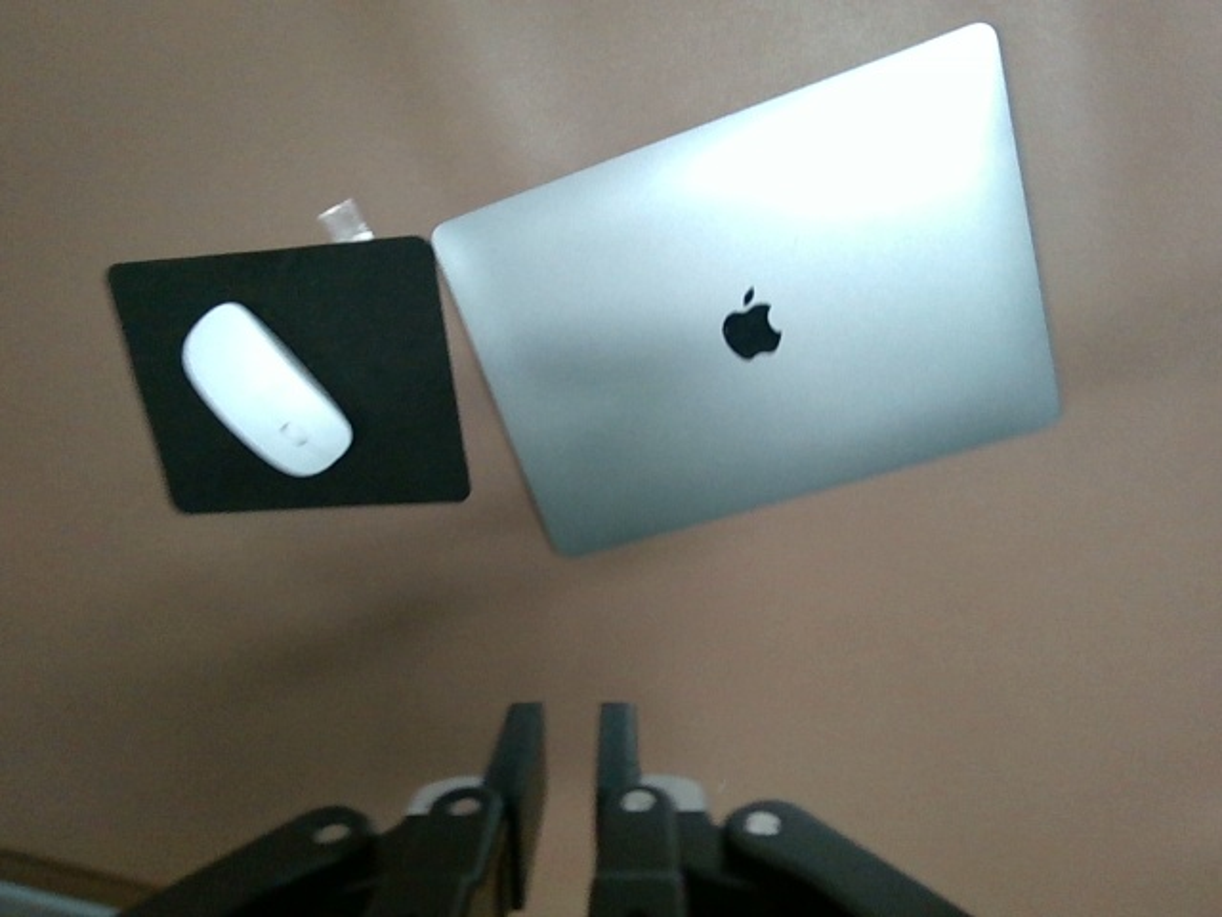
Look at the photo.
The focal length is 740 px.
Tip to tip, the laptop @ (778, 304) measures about 30.0 cm.
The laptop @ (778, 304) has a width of 21.0 cm.
